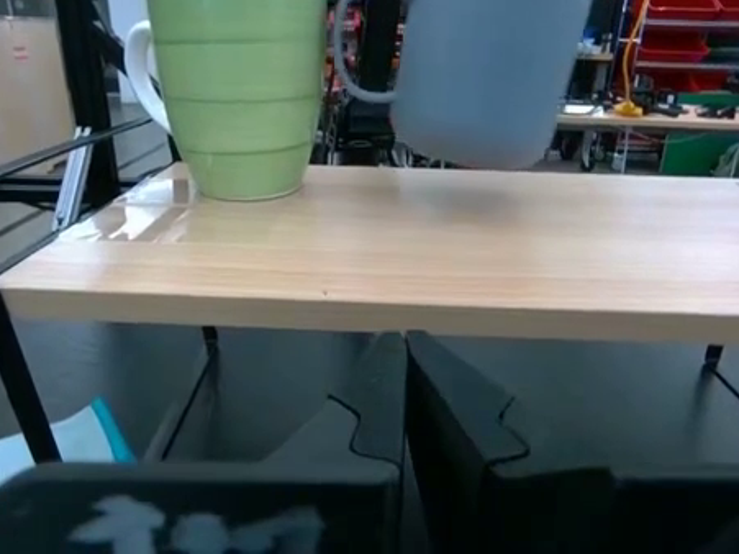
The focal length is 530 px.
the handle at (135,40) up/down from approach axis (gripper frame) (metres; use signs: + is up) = 0.068
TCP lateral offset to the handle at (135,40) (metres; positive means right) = -0.130
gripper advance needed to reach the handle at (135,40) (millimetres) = 223
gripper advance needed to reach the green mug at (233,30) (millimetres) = 165
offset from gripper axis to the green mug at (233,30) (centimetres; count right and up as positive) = (-6.3, 6.9)
